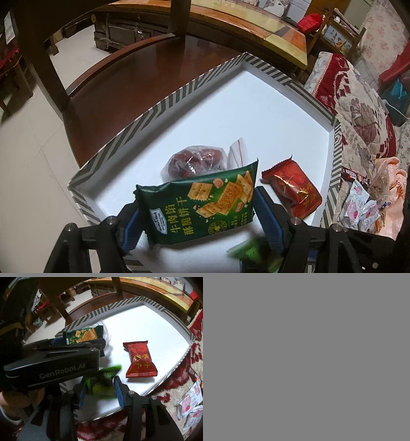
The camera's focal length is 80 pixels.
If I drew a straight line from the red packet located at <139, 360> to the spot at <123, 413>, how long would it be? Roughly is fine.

4 in.

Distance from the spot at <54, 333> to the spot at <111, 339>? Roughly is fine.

46 in.

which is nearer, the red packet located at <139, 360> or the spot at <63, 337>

The red packet located at <139, 360>.

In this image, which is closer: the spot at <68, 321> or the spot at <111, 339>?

The spot at <111, 339>.

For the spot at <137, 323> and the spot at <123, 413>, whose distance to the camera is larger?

The spot at <137, 323>.

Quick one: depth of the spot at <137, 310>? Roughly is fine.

8 in.

